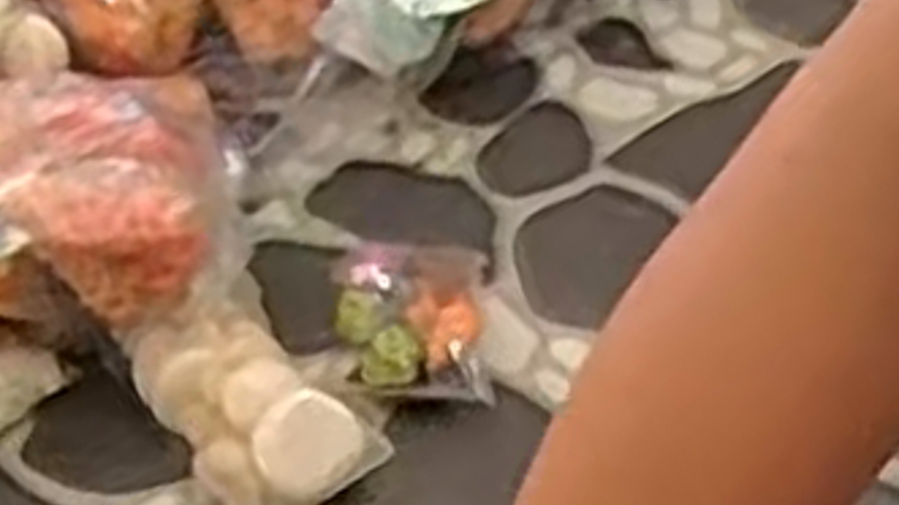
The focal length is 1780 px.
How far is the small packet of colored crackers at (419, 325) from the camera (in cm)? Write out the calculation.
Edge pixels: (399, 247), (399, 406)
Real span ~ 6.1 cm
Apparent span = 406 - 247 = 159 px
Distance = focal length * real span / apparent span = 1780 * 6.1 / 159 = 68.3 cm
